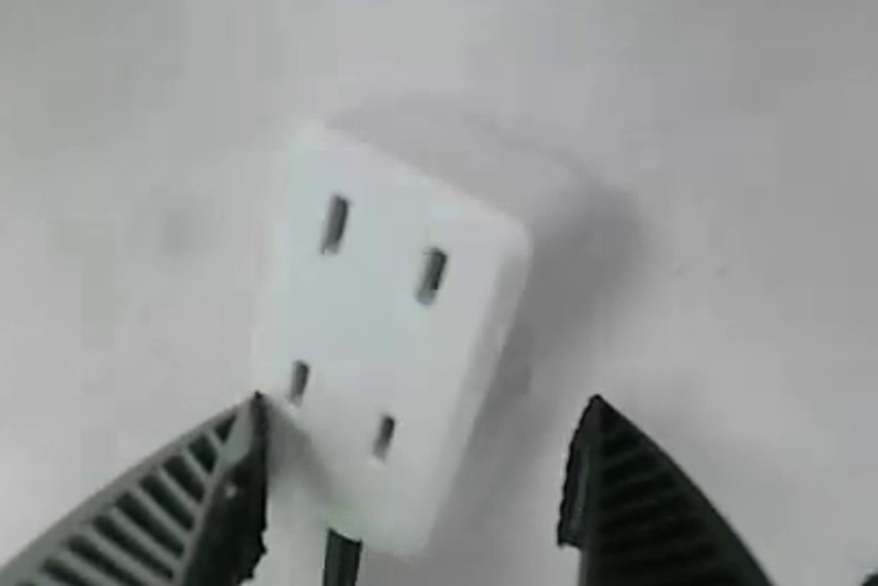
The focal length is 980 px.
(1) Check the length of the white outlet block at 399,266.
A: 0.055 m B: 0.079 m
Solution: A
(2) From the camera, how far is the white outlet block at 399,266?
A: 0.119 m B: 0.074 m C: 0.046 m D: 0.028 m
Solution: A
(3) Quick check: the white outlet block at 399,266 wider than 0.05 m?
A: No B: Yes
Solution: A
